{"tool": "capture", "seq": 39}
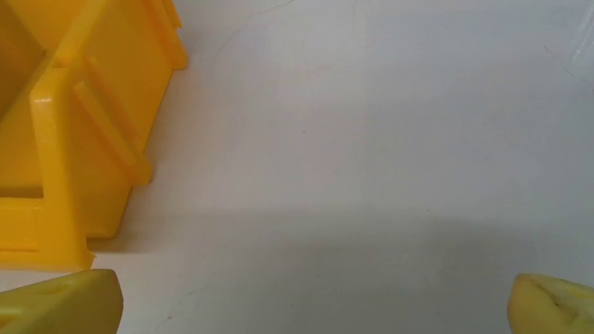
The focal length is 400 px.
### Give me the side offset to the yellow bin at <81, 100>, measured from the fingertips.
Around 87 mm left.

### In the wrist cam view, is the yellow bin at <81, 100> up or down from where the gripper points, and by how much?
I'd say 24 mm up.

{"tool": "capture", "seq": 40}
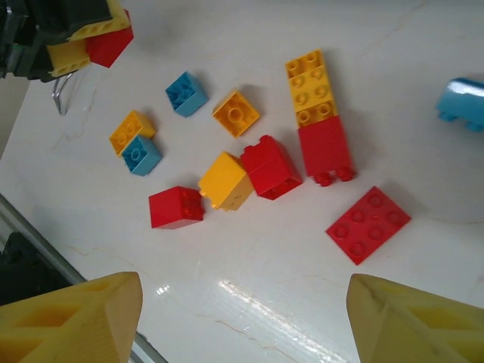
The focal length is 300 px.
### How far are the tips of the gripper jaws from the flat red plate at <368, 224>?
Distance is 137 mm.

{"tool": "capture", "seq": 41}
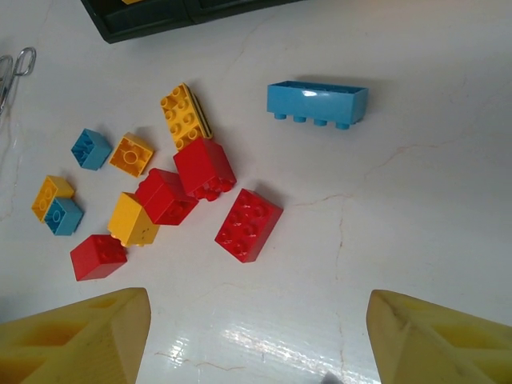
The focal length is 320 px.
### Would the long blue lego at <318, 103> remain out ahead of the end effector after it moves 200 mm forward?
no

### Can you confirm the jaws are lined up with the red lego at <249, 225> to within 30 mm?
no

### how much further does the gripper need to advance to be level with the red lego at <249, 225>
128 mm more.

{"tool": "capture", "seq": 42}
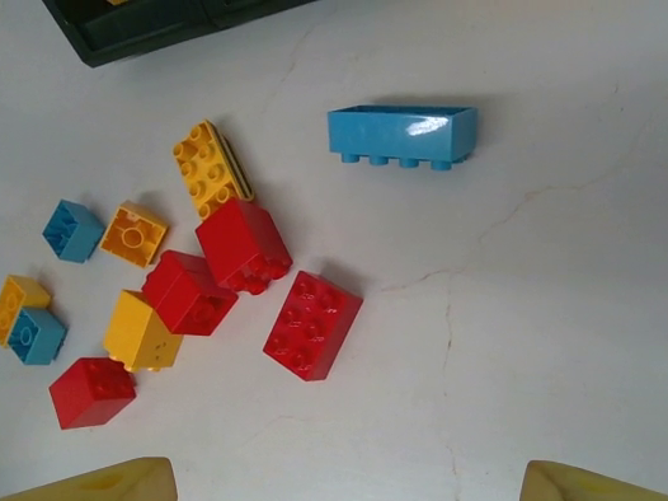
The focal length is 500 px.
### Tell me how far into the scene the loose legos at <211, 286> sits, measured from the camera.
I'd estimate 285 mm.

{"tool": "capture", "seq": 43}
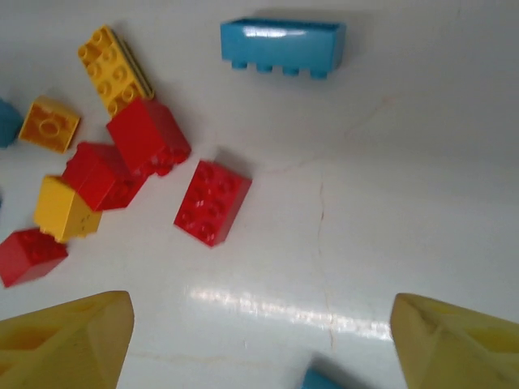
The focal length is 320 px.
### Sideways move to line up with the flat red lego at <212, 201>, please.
31 mm left, roughly.

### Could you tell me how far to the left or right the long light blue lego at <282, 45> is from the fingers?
It's 10 mm right.

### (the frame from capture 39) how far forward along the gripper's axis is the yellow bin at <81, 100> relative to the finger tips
Around 68 mm to go.

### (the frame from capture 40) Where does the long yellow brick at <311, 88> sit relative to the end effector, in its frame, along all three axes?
To get to the long yellow brick at <311, 88>: 54 mm right, 32 mm up and 178 mm forward.

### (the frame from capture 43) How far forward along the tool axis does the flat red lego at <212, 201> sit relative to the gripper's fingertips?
Roughly 106 mm.

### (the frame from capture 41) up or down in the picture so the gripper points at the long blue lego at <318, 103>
That's a move up.

